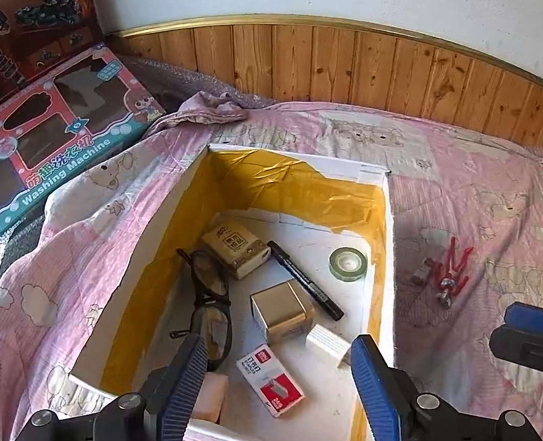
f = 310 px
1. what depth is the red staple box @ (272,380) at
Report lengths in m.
0.273
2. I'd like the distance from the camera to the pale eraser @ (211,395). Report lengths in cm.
24.4
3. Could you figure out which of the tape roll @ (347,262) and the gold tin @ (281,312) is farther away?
tape roll
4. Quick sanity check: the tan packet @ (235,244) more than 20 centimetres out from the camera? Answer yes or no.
yes
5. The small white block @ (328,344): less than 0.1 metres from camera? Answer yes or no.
no
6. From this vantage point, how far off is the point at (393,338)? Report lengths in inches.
7.6
